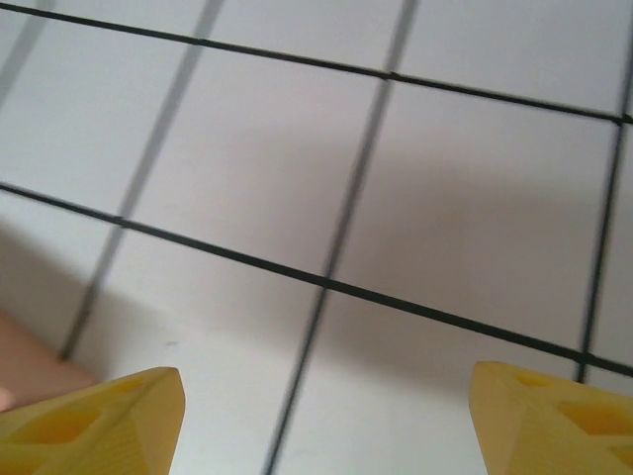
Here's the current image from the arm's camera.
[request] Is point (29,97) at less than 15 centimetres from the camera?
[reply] no
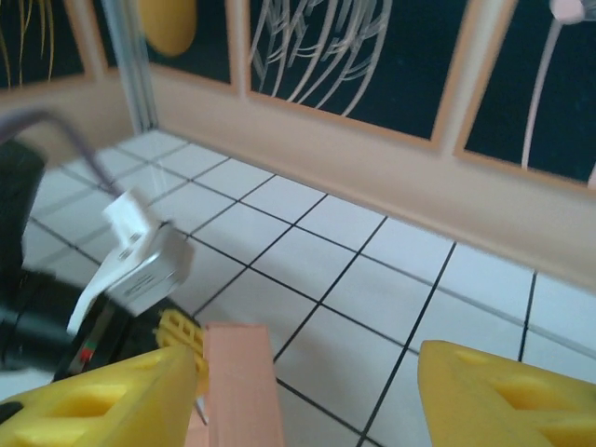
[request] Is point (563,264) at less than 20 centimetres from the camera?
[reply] no
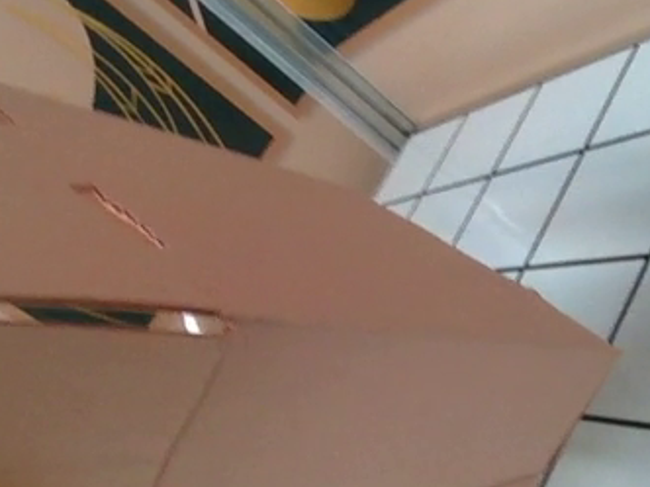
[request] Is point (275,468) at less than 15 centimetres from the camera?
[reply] yes
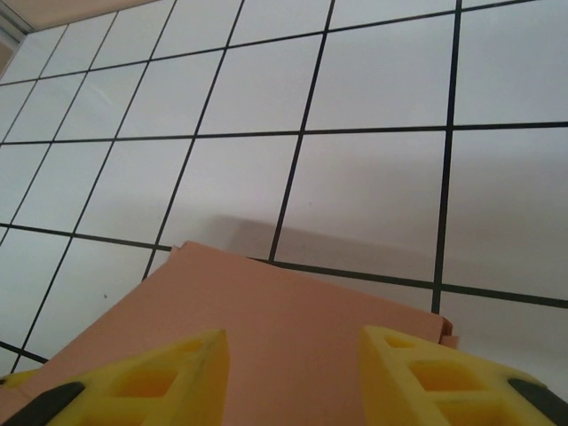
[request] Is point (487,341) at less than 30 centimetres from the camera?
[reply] yes
